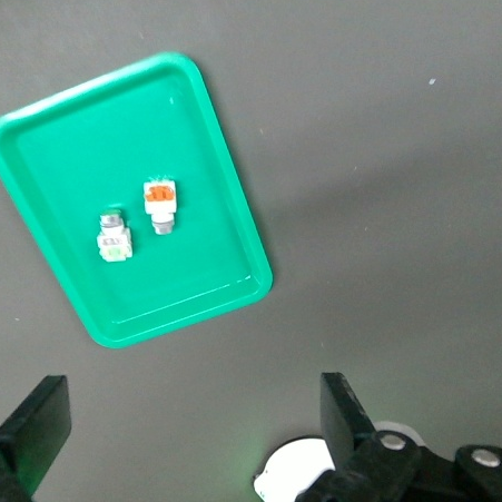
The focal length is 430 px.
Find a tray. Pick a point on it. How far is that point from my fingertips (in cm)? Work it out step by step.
Where the fingertips would meet: at (196, 402), depth ~ 16.4 cm
Tray: at (72, 156), depth ~ 52.9 cm
Ahead = object depth - fingertip depth = 52.9 - 16.4 = 36.5 cm
Right of the fingertips ~ -17.5 cm
Down from the fingertips ~ -16.5 cm
Total distance = sqrt(ahead**2 + right**2 + down**2) = sqrt(36.5**2 + (-17.5)**2 + (-16.5)**2) = 43.7 cm
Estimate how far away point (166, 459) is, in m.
0.721
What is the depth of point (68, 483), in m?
0.731
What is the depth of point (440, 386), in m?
0.692
